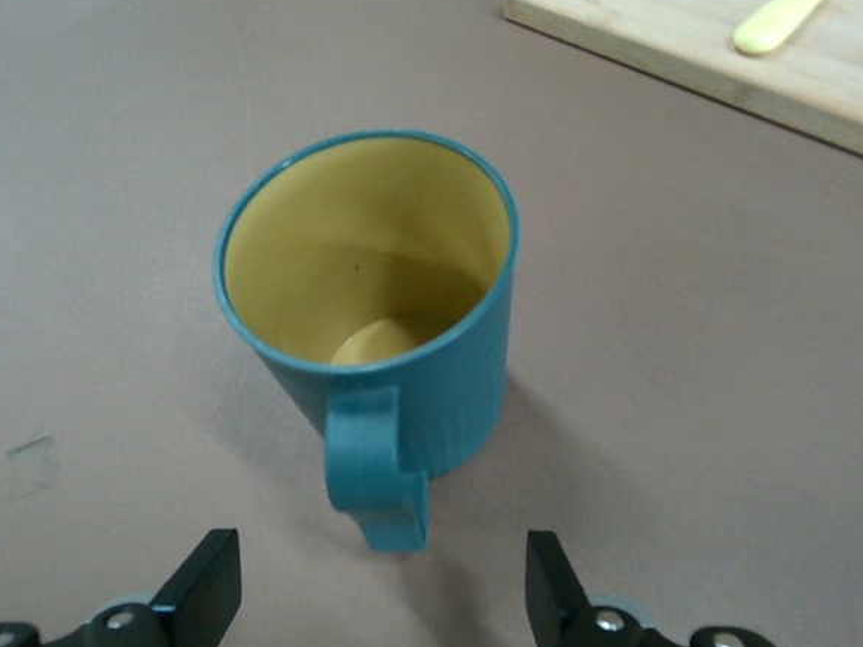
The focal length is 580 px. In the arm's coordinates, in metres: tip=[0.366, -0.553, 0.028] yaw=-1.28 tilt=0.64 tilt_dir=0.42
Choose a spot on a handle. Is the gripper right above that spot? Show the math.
Handle: pixel (372, 466)
Going straight down, the gripper lands at: (401, 592)
Error right in the image ~ 0.006 m, ignoring height (the point only appears left of the landing spot because of the viewpoint)
Error up in the image ~ 0.013 m
Image right, in the arm's axes = (cos(yaw), sin(yaw)) = (cos(-1.28), sin(-1.28)) = (0.287, -0.958)
Image up, in the arm's axes = (-sin(yaw), cos(yaw)) = (0.958, 0.287)
Move = error right * image right + error up * image up = 0.006 * (0.287, -0.958) + 0.013 * (0.958, 0.287) = (0.014, -0.002) m
Target = tip + move = (0.366, -0.553) + (0.014, -0.002) = (0.380, -0.555) m
Length of the move = sqrt(0.014**2 + (-0.002)**2) = 0.014 m
Lined up (within 0.02 m)? 0.014 < 0.02, so yes
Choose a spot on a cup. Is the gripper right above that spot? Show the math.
Cup: pixel (386, 308)
Going straight down, the gripper lands at: (401, 592)
Error right in the image ~ -0.004 m
Error up in the image ~ 0.107 m
Image right, in the arm's axes = (cos(yaw), sin(yaw)) = (cos(-1.28), sin(-1.28)) = (0.287, -0.958)
Image up, in the arm's axes = (-sin(yaw), cos(yaw)) = (0.958, 0.287)
Move = error right * image right + error up * image up = -0.004 * (0.287, -0.958) + 0.107 * (0.958, 0.287) = (0.101, 0.035) m
Target = tip + move = (0.366, -0.553) + (0.101, 0.035) = (0.467, -0.518) m
Length of the move = sqrt(0.101**2 + 0.035**2) = 0.107 m
Lined up (within 0.02 m)? 0.107 >= 0.02, so no
